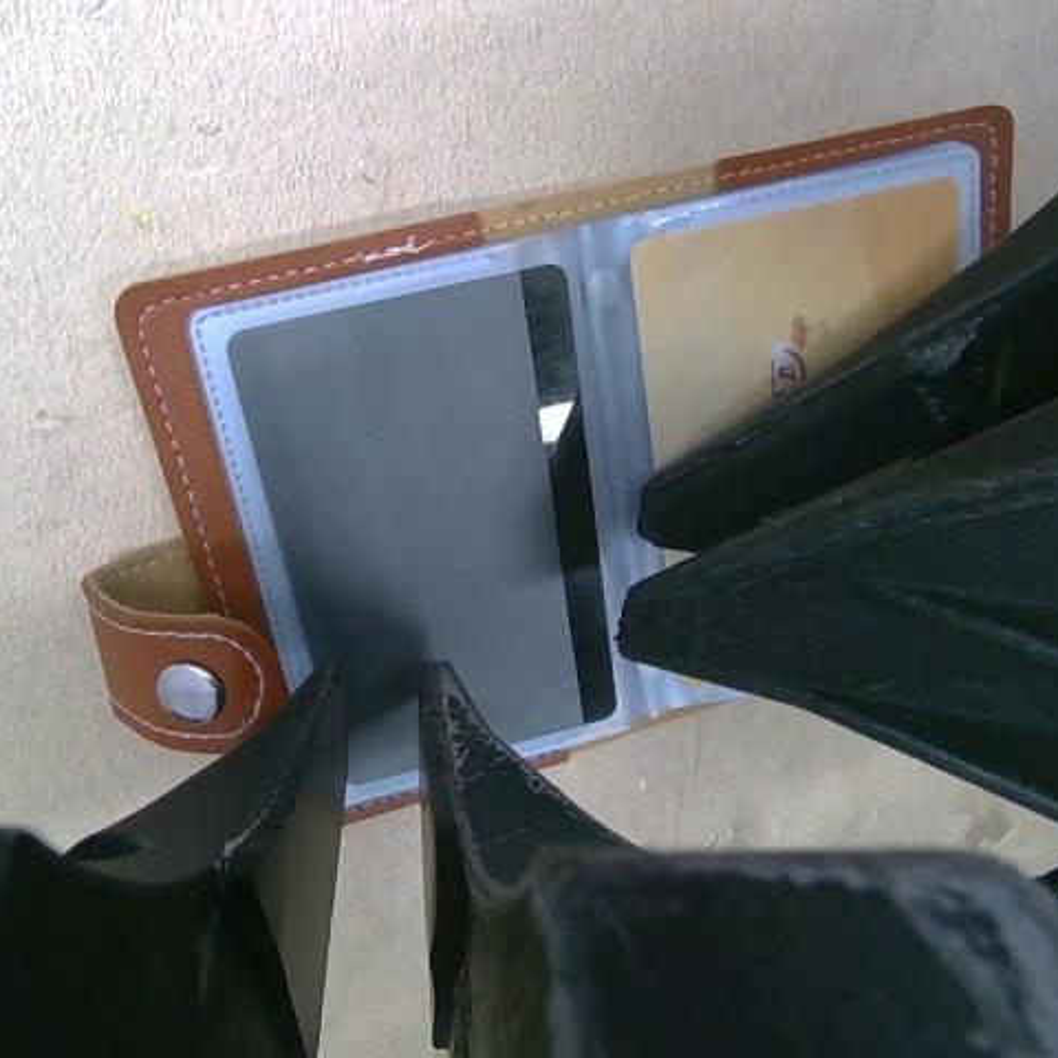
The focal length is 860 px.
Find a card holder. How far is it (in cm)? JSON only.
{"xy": [411, 424], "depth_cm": 14.4}
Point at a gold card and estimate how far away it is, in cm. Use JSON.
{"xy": [754, 303], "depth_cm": 15.2}
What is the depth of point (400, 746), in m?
0.161
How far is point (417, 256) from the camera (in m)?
0.137
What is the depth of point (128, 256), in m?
0.130
